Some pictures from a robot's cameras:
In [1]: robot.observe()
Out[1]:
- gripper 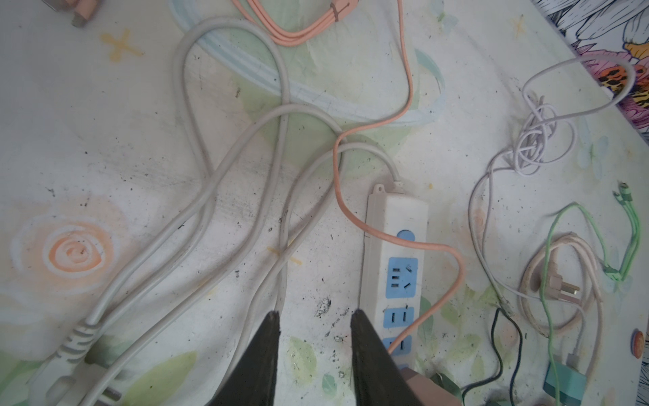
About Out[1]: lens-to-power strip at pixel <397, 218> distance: 20 centimeters.
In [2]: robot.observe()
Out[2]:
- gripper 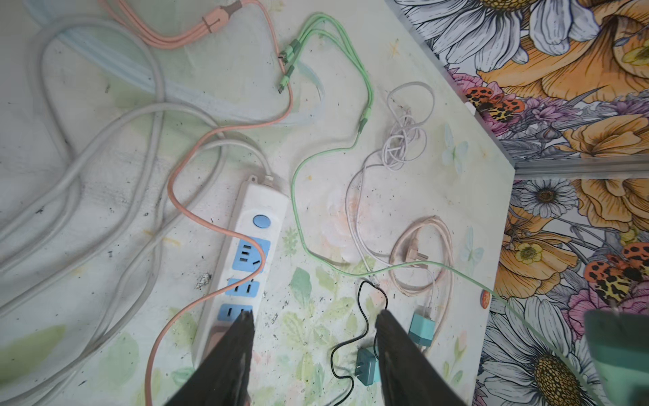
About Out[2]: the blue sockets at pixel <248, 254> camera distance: 24 centimeters.
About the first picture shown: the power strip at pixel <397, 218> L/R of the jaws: Right.
